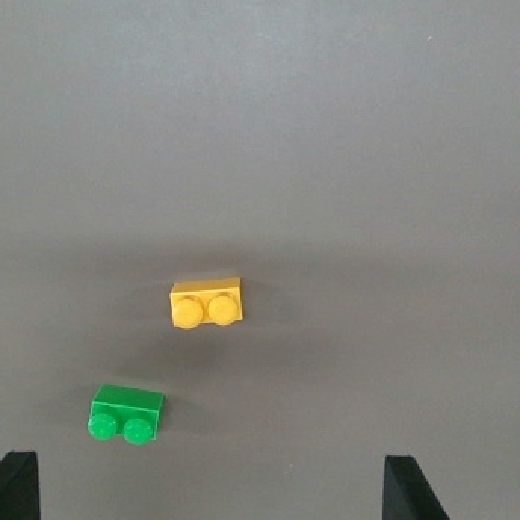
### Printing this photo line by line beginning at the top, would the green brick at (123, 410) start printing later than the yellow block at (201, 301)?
yes

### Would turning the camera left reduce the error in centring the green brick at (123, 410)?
yes

